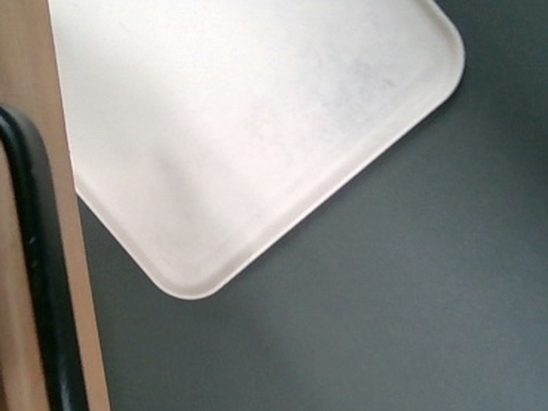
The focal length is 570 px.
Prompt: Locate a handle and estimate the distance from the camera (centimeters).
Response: (43, 293), 14.6 centimetres

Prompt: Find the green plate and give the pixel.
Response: There isn't a green plate in this view.

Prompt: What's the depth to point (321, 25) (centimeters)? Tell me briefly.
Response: 40.2 centimetres or so.

